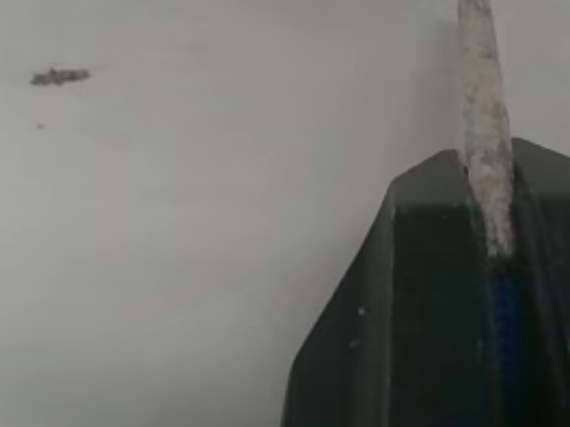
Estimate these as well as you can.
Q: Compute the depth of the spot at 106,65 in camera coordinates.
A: 0.133 metres
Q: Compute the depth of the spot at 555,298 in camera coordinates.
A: 0.064 metres
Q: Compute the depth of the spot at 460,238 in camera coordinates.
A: 0.069 metres
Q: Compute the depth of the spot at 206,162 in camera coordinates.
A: 0.124 metres
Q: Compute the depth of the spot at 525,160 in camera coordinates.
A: 0.082 metres
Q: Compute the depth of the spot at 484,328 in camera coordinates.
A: 0.062 metres
